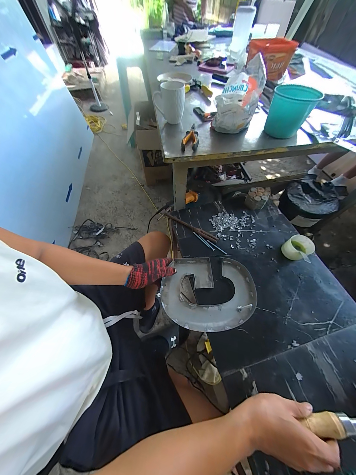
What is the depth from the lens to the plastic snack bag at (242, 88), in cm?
47.7
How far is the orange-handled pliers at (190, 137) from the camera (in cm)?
51.4
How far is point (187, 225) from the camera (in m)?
0.539
